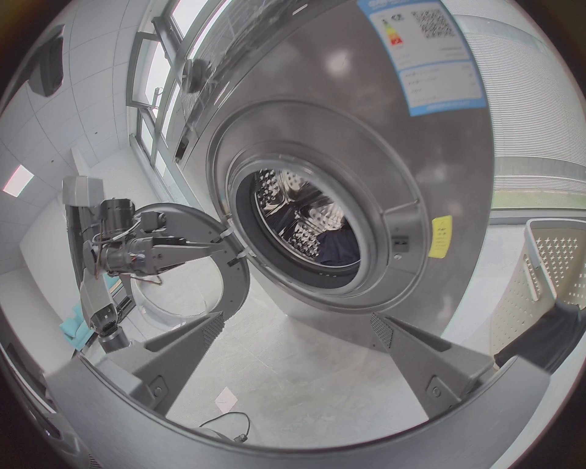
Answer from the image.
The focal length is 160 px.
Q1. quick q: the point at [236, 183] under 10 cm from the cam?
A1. no

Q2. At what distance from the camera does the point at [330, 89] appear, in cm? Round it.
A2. 11 cm

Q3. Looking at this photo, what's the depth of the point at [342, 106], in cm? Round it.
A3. 11 cm

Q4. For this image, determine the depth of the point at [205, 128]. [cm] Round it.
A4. 22 cm

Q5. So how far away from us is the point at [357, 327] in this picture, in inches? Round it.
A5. 14 in

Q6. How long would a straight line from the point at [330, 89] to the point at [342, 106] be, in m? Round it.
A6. 0.02 m

